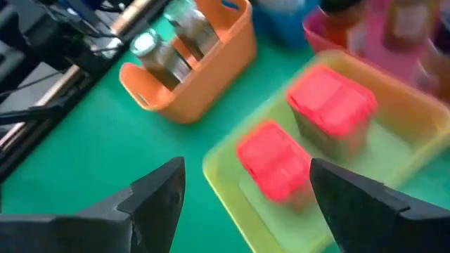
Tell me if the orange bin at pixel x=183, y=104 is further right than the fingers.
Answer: Nope
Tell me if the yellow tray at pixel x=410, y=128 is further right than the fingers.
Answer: Yep
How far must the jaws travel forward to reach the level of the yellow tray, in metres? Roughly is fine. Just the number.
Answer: 0.11
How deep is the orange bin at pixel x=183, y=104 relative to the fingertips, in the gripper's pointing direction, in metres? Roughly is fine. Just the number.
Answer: 0.21
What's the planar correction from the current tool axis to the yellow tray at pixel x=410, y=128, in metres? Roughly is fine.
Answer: 0.17 right, 0.02 down
